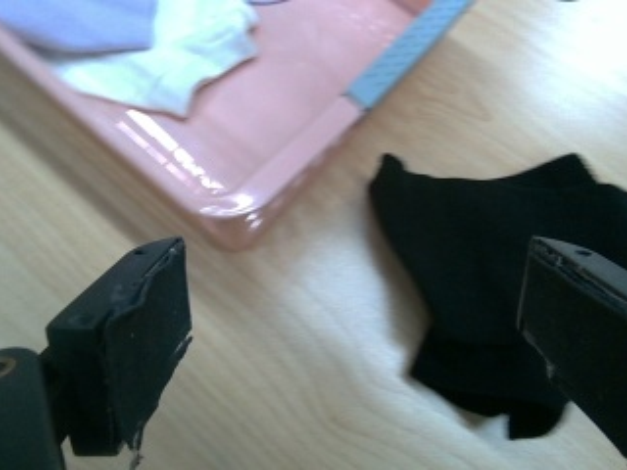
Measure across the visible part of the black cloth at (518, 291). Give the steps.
Actual size ≈ 13.3 cm
Edges: (518, 175), (518, 437)
Size in the image = 437 − 175 = 262 px
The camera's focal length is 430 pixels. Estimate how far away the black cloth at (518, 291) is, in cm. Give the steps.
Depth = focal length × actual size ÷ size in the image = 430 × 13.3 ÷ 262 = 21.8 cm
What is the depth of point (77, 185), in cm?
21.9
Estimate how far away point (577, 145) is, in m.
0.25
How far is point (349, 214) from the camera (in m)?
0.23
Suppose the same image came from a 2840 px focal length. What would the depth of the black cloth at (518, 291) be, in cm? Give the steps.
Depth = focal length × actual size ÷ size in the image = 2840 × 13.3 ÷ 262 = 144.2 cm
